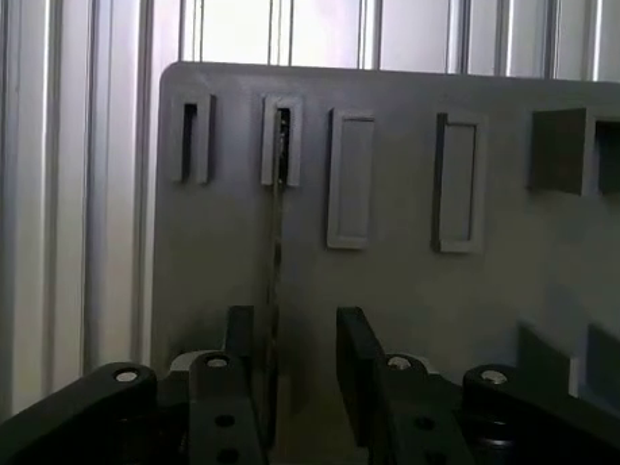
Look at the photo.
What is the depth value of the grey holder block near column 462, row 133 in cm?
22.1 centimetres
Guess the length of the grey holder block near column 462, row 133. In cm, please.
5.8 centimetres
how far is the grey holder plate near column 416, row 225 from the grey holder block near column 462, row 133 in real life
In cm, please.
4.4 centimetres
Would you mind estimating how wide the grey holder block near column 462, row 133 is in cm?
2.0 centimetres
